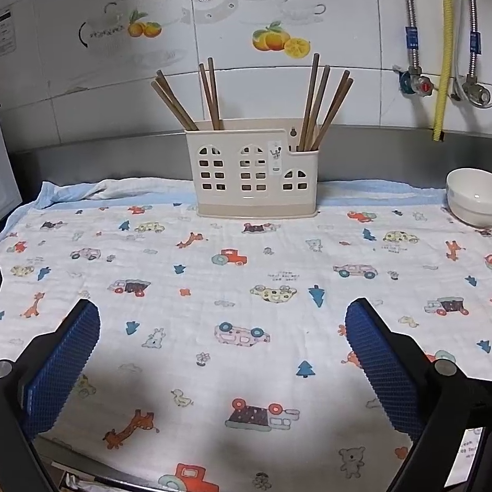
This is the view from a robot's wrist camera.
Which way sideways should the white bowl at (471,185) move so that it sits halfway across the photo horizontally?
Left
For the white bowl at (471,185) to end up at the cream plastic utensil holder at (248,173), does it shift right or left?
Left
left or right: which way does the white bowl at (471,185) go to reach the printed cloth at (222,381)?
Left
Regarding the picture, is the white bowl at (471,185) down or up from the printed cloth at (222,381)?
Up
